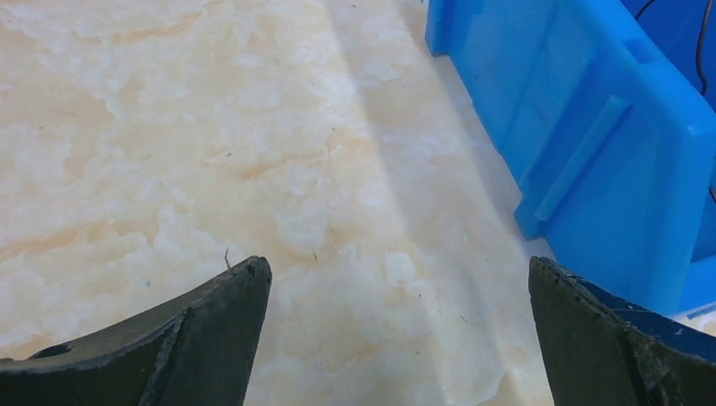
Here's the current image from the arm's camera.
* **point (538, 218) vs point (444, 95) farther:** point (444, 95)
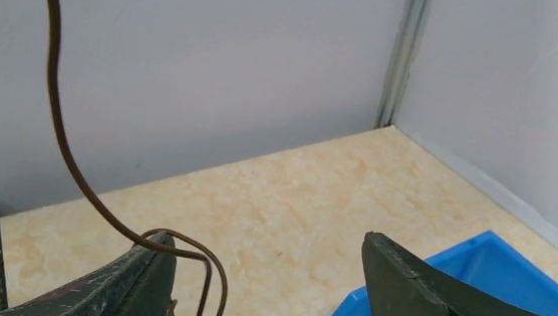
* **point (305, 232) vs point (475, 133) farther:** point (475, 133)
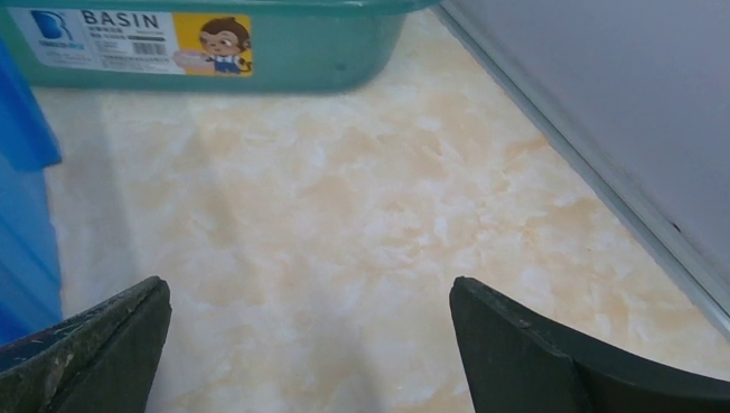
* **point (535, 385) vs point (166, 210) farther:** point (166, 210)
